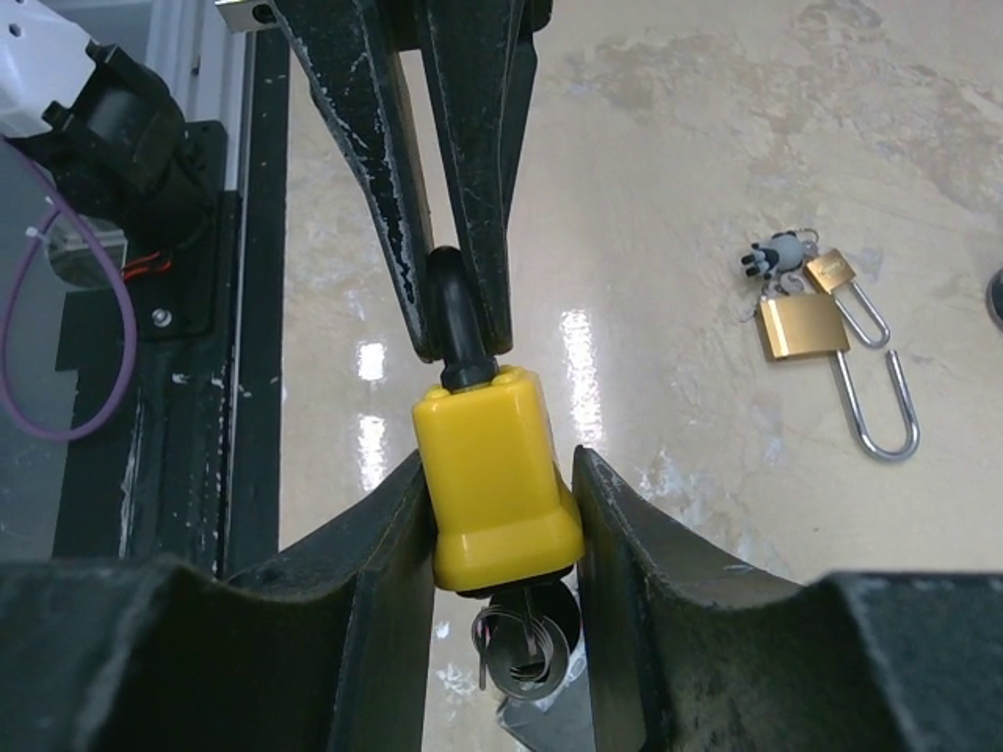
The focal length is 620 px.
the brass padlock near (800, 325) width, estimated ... 59 mm
